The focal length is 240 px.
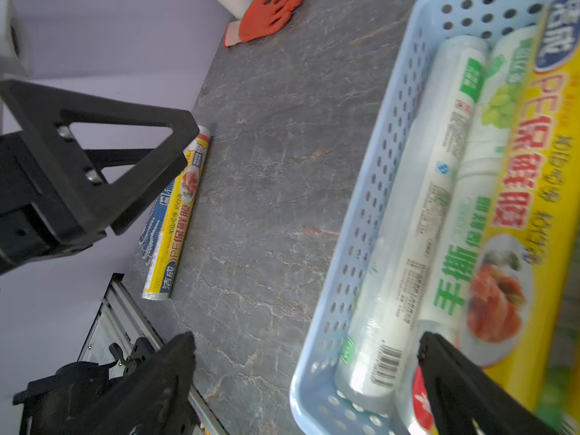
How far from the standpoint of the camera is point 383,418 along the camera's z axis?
18.0 centimetres

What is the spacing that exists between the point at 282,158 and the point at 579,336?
12.78 inches

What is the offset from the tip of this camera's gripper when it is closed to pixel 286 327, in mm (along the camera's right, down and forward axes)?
(-9, 71, 193)

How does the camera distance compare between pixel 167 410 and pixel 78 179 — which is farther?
pixel 78 179

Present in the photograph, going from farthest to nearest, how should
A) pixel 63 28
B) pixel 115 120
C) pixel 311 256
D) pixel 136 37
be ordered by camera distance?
pixel 136 37
pixel 63 28
pixel 311 256
pixel 115 120

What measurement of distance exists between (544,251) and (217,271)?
0.37m

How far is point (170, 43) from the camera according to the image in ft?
1.76

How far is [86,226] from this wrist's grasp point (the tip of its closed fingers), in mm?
112

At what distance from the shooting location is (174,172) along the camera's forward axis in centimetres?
16.1

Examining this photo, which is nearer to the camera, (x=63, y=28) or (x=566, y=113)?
(x=566, y=113)

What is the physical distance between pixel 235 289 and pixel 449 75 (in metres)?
0.34

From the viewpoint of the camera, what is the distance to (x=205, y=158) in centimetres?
49.4

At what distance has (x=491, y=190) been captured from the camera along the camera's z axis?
0.17 meters

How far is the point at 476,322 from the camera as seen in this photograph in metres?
0.13

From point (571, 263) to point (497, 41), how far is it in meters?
0.19

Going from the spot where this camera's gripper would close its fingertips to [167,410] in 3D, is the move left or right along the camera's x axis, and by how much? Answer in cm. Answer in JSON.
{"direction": "left", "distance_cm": 4.7}

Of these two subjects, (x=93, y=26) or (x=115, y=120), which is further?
(x=93, y=26)

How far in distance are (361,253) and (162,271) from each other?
35.7 centimetres

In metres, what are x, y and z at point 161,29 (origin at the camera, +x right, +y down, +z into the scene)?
(-0.268, -0.366, 0.518)

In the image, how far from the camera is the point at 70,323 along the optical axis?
56.5 centimetres

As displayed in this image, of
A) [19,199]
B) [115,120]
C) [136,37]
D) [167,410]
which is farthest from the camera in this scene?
[136,37]

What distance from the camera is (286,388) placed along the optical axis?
271mm

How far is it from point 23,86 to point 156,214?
0.47 meters

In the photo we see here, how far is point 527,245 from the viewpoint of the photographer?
0.12 meters

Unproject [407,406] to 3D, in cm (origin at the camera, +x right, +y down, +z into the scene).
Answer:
(8.2, 12.1, 16.6)

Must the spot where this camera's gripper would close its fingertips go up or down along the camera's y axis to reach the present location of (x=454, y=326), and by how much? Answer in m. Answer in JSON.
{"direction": "down", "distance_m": 0.020}

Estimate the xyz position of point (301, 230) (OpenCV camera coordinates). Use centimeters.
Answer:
(1.6, 1.5, 31.1)
